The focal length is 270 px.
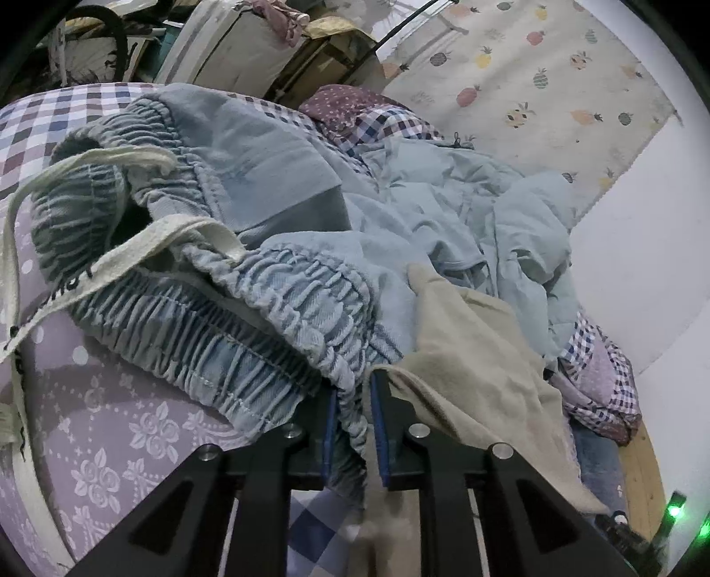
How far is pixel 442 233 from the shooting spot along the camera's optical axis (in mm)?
412

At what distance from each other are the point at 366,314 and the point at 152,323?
0.324 feet

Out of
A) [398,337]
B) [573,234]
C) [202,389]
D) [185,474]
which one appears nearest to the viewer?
[185,474]

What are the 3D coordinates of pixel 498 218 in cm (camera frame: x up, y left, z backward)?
(18.3, -30.7, -48.3)

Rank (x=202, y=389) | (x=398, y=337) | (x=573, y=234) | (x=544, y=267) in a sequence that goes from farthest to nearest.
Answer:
(x=573, y=234) → (x=544, y=267) → (x=398, y=337) → (x=202, y=389)

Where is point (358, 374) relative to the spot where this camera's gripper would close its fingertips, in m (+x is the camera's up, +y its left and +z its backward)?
(0.008, -0.004, 0.022)

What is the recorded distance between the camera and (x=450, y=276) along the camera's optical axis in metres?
0.40

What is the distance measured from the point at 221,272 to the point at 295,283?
0.101 feet

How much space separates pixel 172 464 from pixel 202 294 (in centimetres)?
8.1

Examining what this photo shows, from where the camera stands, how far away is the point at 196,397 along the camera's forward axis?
0.11 m

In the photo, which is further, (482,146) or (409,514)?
(482,146)

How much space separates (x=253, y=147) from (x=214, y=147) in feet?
0.08

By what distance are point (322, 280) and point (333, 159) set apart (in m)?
0.26

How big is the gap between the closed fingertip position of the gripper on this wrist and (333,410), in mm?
40

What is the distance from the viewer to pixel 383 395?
97 mm

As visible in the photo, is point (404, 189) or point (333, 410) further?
point (404, 189)

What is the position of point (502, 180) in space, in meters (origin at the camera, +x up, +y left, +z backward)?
(0.313, -0.380, -0.546)

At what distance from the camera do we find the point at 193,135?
0.391ft

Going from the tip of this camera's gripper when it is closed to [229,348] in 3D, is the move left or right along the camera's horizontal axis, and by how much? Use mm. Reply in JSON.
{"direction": "left", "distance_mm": 52}

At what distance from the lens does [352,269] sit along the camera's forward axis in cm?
12.7

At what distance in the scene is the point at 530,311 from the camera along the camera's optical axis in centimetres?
41.1

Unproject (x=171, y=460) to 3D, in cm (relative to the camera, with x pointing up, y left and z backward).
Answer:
(-6.8, 7.9, -8.8)

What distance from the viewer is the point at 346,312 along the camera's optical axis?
0.12m

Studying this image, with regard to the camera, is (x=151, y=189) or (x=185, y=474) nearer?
(x=185, y=474)

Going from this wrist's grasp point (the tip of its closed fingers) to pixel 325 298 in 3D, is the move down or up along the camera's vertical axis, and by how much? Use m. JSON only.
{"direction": "up", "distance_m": 0.039}

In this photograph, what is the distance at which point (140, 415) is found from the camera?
0.287 ft

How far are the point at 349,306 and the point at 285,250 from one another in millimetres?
40
